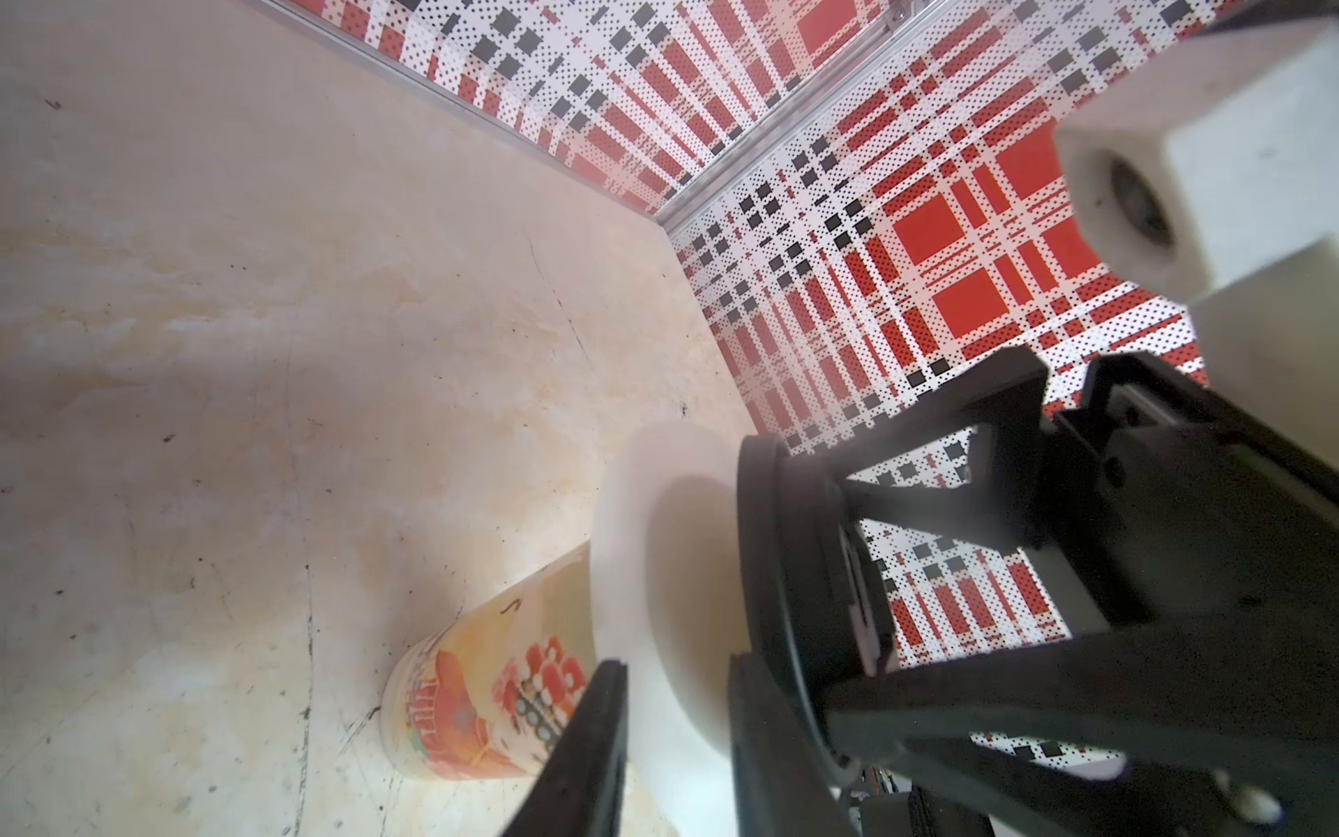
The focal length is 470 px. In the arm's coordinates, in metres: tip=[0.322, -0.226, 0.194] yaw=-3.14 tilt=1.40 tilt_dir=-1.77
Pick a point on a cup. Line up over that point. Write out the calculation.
Cup: pixel (499, 689)
Where the gripper would land: (301, 812)
Error right in the image ≈ 0.012 m
Error up in the image ≈ 0.021 m
Image right, in the arm's axes = (cos(yaw), sin(yaw)) = (cos(-3.14), sin(-3.14)) = (-1.000, -0.002)
Image up, in the arm's axes = (-sin(yaw), cos(yaw)) = (0.002, -1.000)
Move = error right × image right + error up × image up = 0.012 × (-1.000, -0.002) + 0.021 × (0.002, -1.000) = (-0.012, -0.021) m
Target = tip + move = (0.322, -0.226) + (-0.012, -0.021) = (0.310, -0.247) m
Length of the move = √((-0.012)² + (-0.021)²) = 0.024 m
Lined up before moving (within 0.02 m)? 0.024 ≥ 0.02, so no
